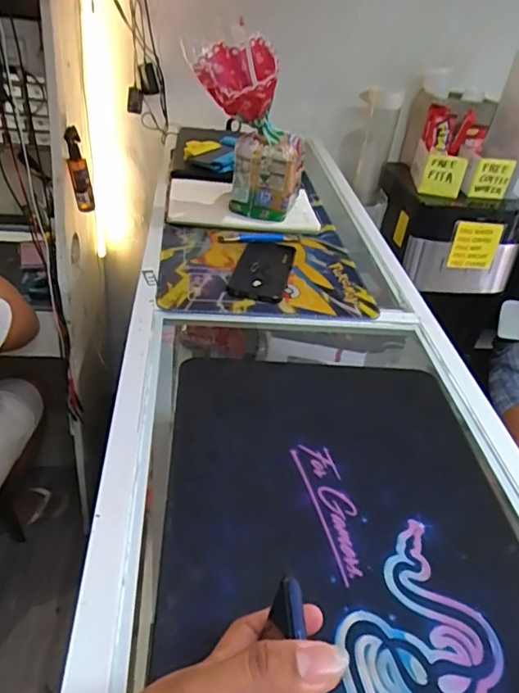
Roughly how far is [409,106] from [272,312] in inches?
36.47

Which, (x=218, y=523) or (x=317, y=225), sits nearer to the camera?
(x=218, y=523)

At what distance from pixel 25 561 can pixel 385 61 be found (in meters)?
1.634

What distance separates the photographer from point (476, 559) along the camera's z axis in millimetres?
436

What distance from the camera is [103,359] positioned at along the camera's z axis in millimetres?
1386

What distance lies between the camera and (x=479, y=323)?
1494 millimetres

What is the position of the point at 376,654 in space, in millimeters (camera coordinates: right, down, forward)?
(79, 207, 363)

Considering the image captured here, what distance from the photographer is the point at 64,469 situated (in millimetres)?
1681

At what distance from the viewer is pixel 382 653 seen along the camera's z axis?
364 mm

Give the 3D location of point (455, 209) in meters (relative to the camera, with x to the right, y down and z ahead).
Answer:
(0.446, -0.312, 1.228)

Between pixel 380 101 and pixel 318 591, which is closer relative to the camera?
pixel 318 591

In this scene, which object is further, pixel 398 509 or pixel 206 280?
pixel 206 280

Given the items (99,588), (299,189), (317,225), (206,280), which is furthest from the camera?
(299,189)

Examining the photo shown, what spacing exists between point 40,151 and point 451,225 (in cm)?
95.3

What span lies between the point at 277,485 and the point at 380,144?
105.5cm

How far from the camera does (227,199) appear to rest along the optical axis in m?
0.934

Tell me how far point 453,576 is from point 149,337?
394 millimetres

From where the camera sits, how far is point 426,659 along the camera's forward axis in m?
0.365

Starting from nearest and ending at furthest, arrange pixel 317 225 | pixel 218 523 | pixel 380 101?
pixel 218 523 → pixel 317 225 → pixel 380 101

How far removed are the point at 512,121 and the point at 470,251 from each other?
1.152 ft

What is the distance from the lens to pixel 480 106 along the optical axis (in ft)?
4.240

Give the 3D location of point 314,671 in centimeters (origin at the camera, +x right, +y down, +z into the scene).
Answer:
(2.3, 13.5, 22.4)

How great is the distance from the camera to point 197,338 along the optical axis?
94.4cm
